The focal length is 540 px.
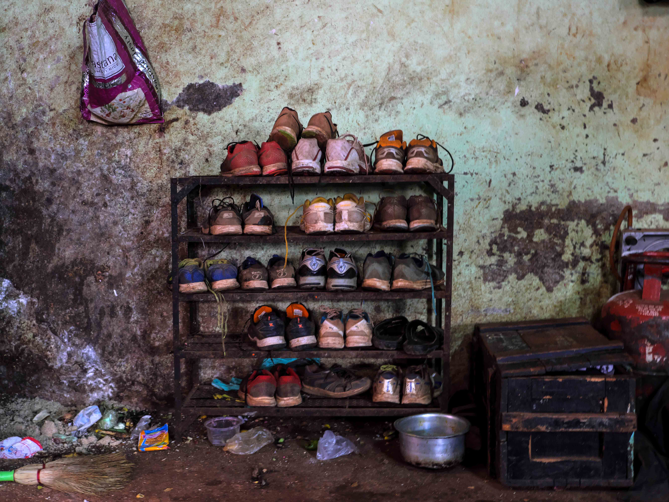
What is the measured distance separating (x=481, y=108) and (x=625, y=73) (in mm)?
908

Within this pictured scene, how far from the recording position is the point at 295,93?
3.43 meters

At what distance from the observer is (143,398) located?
3615 millimetres

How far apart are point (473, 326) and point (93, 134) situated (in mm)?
2758

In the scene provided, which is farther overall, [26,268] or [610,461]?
[26,268]

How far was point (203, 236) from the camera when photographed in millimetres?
3047

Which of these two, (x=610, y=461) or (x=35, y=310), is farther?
(x=35, y=310)

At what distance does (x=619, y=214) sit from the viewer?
138 inches

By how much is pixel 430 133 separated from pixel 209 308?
183cm

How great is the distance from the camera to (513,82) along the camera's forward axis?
3405 millimetres

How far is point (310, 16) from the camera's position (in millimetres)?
3386

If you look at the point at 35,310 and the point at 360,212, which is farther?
the point at 35,310

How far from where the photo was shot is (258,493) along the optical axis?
103 inches

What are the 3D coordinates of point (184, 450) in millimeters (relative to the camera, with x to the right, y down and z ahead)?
(-855, 1135, 3080)

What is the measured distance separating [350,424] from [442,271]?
1.10 m

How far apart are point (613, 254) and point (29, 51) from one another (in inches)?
154

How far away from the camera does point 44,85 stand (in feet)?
11.3

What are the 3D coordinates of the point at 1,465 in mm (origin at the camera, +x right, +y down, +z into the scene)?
(-1812, 1164, 2925)

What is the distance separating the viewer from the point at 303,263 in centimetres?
311

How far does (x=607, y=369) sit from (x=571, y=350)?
183 millimetres

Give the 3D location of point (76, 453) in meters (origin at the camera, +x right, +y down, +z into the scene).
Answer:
(-1.46, 1.14, 3.05)
